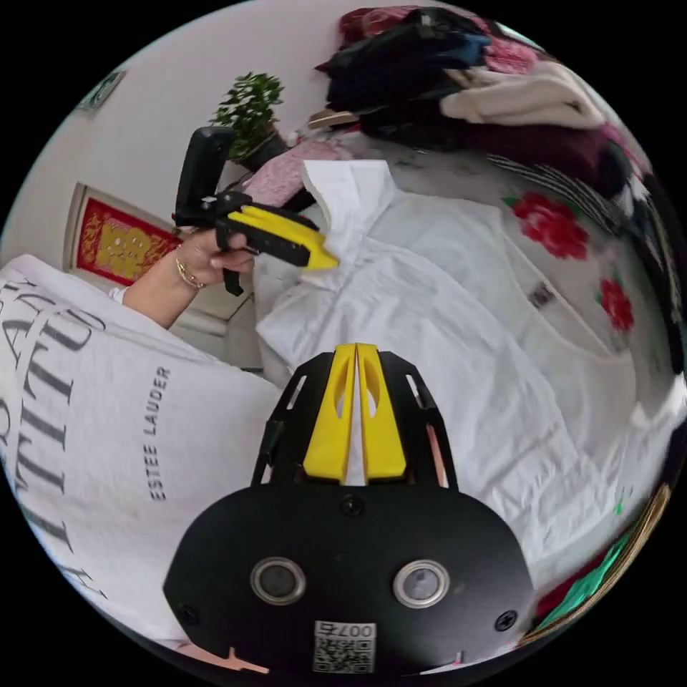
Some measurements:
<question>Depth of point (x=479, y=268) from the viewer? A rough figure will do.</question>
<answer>About 179 millimeters.</answer>
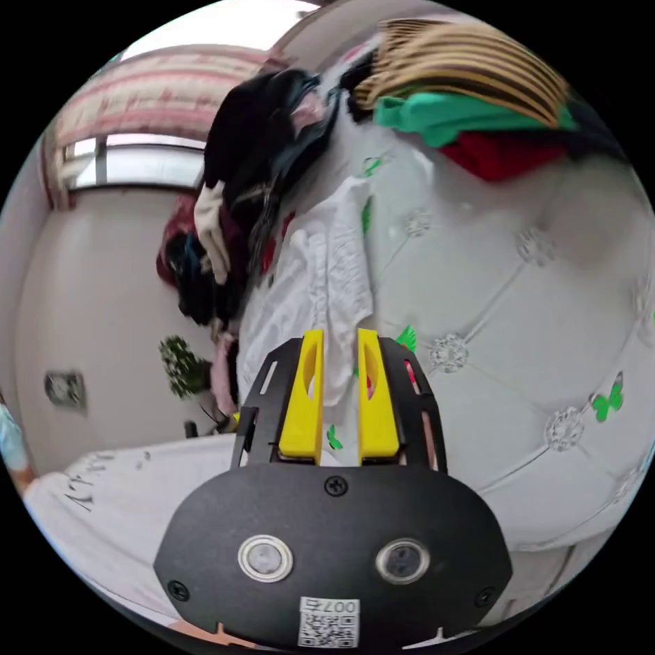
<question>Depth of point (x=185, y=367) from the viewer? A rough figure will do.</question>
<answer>About 854 millimeters.</answer>
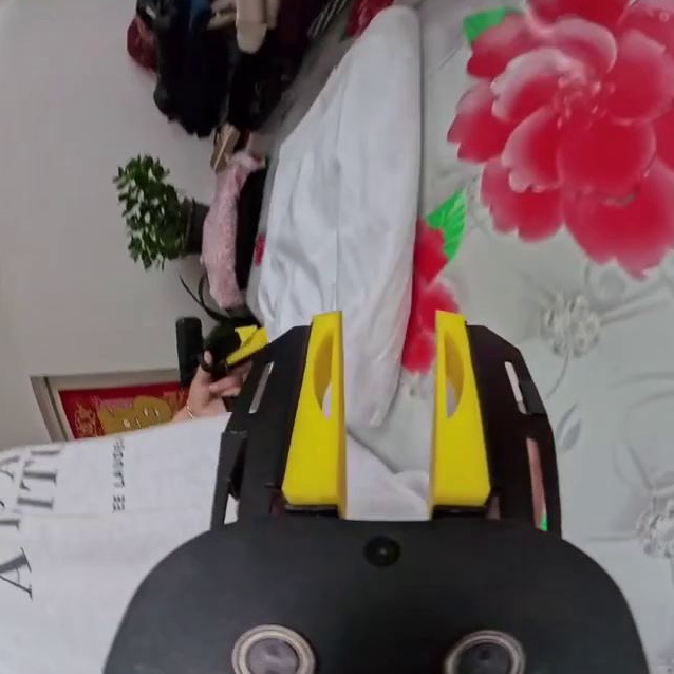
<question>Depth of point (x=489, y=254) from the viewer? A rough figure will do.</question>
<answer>About 143 millimeters.</answer>
